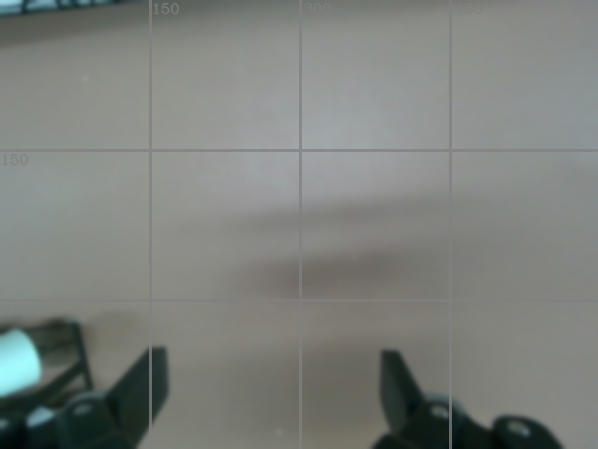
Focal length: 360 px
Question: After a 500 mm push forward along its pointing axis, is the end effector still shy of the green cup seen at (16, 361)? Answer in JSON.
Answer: {"result": false}

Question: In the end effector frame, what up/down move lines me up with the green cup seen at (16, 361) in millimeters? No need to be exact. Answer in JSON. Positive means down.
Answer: {"down_mm": 137}

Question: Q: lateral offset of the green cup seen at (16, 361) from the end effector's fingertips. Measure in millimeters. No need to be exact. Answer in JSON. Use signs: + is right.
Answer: {"right_mm": -336}

